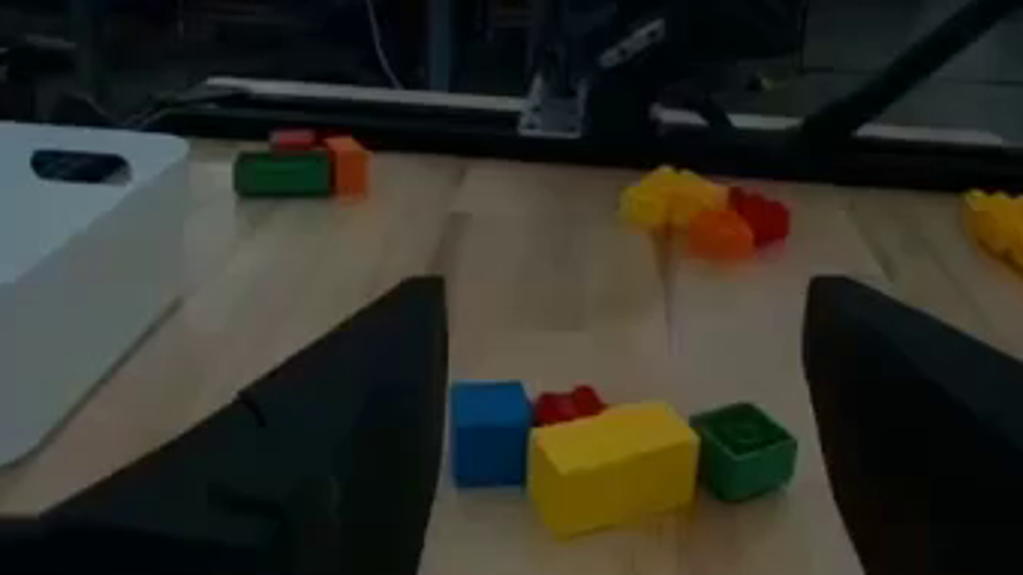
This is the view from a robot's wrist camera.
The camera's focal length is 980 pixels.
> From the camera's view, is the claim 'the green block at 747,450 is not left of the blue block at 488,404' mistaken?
no
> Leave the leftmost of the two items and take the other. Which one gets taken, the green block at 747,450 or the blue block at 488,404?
the green block
